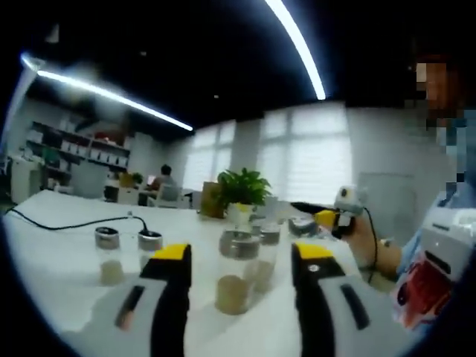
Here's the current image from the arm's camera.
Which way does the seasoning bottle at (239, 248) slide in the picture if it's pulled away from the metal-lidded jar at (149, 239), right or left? Right
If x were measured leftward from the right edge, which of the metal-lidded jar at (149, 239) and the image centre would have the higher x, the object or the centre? The object
